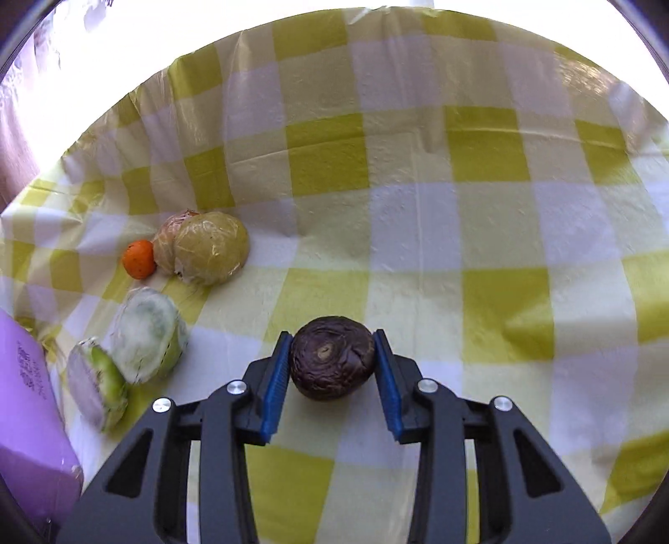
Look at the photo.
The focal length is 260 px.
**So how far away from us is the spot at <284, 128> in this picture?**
It's roughly 16.5 centimeters from the lens.

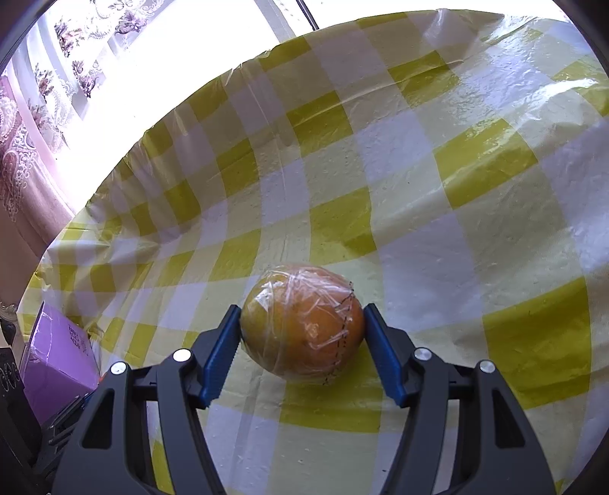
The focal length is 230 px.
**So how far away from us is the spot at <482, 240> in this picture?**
It's roughly 9.1 centimeters from the lens.

